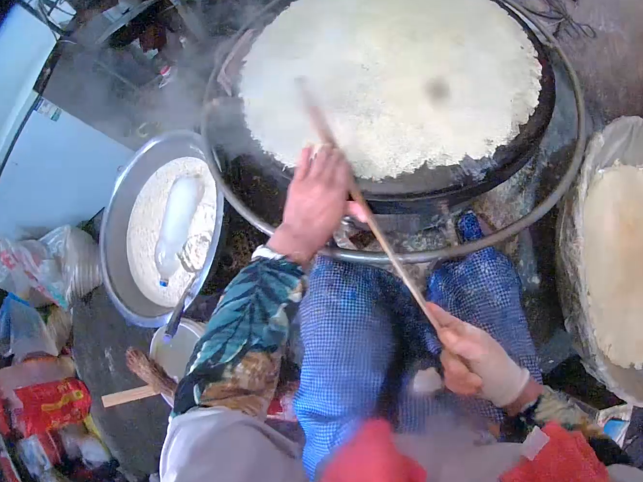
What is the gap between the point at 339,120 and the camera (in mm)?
456

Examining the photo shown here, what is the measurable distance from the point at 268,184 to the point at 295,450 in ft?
1.242

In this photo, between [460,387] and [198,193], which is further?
[198,193]

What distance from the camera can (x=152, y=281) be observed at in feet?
2.601

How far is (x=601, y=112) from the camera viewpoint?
370 mm

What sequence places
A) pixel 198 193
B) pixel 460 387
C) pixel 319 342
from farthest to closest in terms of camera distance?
pixel 198 193 → pixel 319 342 → pixel 460 387

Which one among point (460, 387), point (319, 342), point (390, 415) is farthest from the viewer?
point (319, 342)

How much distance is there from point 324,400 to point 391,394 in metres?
0.112

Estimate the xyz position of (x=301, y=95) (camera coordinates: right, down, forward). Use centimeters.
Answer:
(-4.7, -25.5, 48.5)

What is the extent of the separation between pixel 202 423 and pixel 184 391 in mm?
51

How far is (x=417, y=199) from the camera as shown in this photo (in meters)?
0.421

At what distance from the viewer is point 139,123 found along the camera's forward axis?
95.4 cm

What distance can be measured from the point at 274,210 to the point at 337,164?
130 millimetres

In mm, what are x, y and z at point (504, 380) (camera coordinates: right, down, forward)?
(211, 168, 276)

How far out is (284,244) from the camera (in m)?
0.352

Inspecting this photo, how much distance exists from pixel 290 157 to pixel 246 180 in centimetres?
9.2

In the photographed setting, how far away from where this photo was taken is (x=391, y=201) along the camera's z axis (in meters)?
0.430

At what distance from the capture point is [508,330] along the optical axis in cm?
36.5

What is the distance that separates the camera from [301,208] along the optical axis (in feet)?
1.228

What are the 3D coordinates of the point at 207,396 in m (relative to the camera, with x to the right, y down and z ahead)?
(-0.116, 0.140, 0.240)

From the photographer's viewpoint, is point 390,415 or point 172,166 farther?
point 172,166

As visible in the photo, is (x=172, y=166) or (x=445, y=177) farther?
(x=172, y=166)

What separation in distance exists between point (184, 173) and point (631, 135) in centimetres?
125.4
